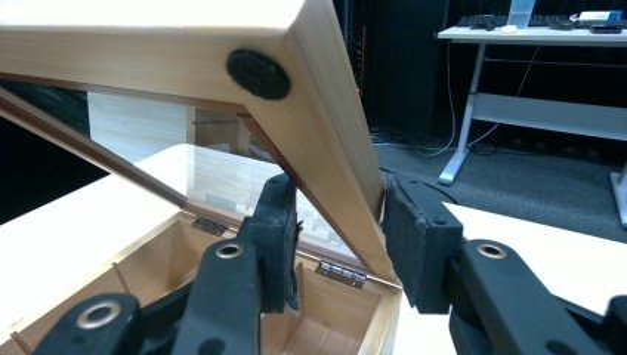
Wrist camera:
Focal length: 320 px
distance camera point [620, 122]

1.5 m

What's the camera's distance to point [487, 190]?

1.6 m

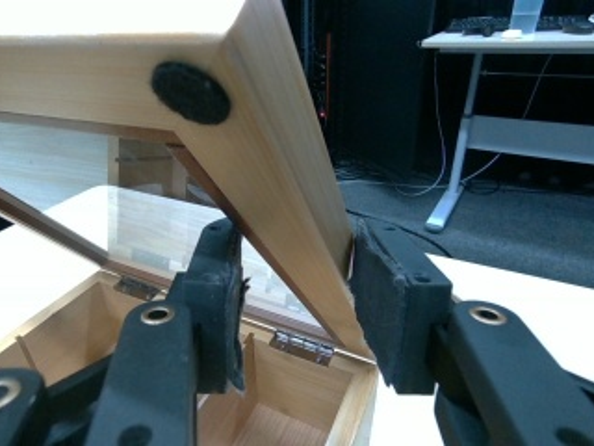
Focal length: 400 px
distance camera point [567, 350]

0.3 m

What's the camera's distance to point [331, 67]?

2.1 m

